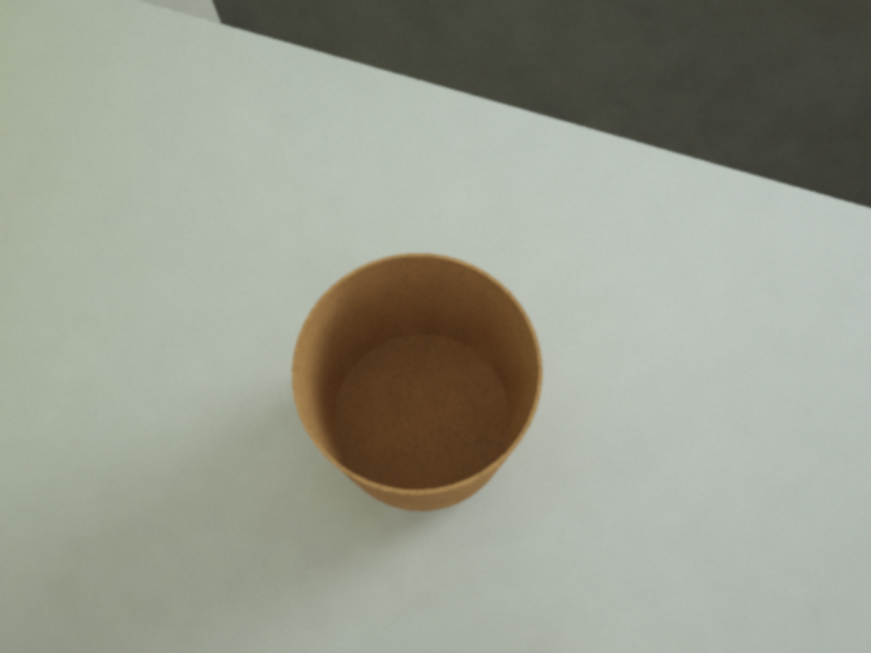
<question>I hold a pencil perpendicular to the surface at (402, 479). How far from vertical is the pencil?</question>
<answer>About 0 deg</answer>
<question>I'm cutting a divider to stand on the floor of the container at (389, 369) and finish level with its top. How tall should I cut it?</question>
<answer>About 12 cm</answer>
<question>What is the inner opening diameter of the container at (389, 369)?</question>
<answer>About 12 cm</answer>
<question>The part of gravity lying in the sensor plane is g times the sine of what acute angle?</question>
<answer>About 20 deg</answer>
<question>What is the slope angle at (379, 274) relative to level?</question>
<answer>About 90 deg</answer>
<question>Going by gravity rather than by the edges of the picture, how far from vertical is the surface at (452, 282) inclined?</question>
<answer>About 0 deg</answer>
